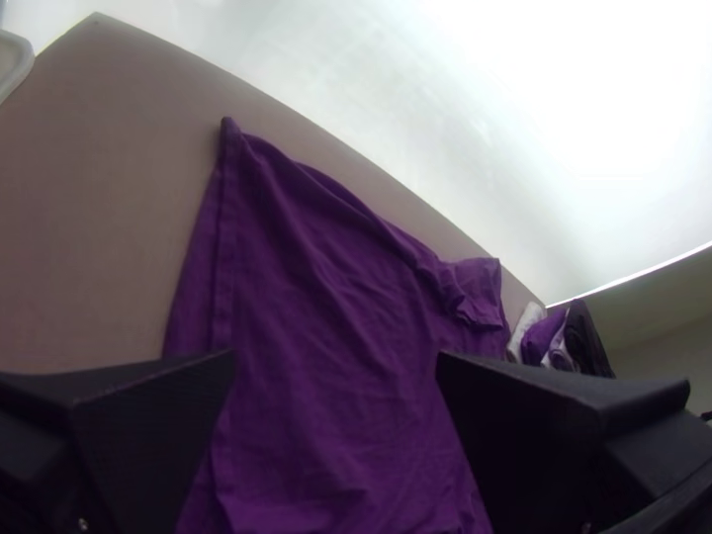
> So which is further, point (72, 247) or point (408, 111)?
point (408, 111)
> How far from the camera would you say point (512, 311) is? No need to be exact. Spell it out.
seven hundred two millimetres
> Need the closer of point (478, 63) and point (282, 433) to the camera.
point (282, 433)
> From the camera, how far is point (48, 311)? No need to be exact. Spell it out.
one hundred eighty-one millimetres
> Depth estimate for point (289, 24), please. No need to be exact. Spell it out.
four hundred twenty-seven millimetres
